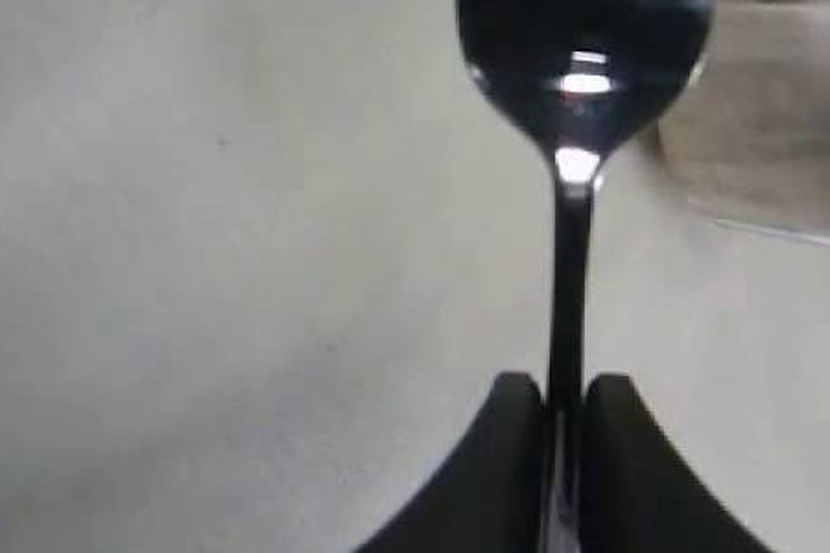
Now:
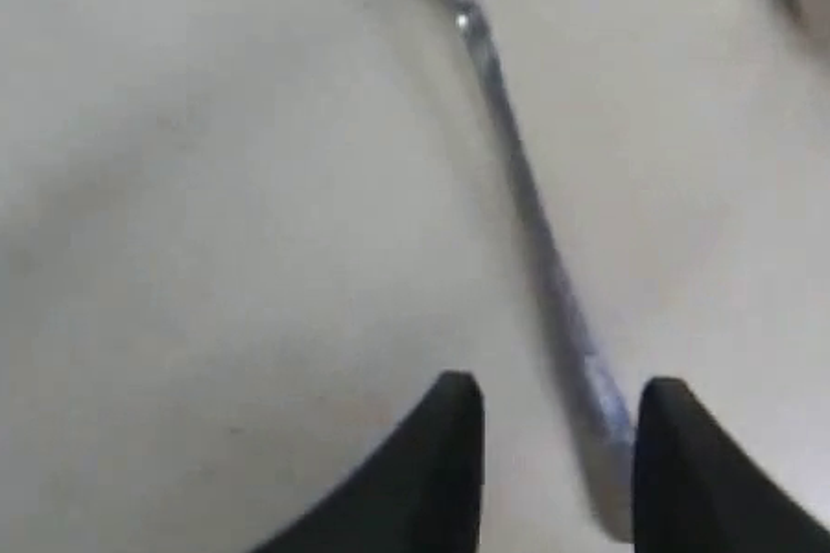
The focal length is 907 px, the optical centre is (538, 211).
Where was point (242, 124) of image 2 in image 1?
[27, 323]
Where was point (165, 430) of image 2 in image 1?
out of view
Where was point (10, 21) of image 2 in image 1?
out of view
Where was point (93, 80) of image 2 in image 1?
out of view
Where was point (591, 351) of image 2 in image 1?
out of view
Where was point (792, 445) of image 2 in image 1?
out of view
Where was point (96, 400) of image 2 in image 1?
out of view
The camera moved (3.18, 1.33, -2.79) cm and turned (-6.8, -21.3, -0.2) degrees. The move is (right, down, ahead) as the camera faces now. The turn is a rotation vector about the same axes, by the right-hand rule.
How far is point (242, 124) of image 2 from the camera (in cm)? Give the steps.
In image 1: (27, 323)
Lens distortion: small
Corrected for the turn = (27, 323) rotated by (6.8, 21.3, 0.2) degrees = (411, 206)
Shift in x = 411 - 242 = 169 px
Pixels from centre = 411 - 538 = -127 px
Depth = (focal length * move right - pixels from centre * move ahead) / shift = (907 * 3.18 - (-127) * (-2.79)) / 169 = (2884.26 - 354.33) / 169 = 2529.93 / 169 = 15.0 cm
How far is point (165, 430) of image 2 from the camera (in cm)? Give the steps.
In image 1: out of view, so can't triangulate
Estimated depth: about 15.4 cm
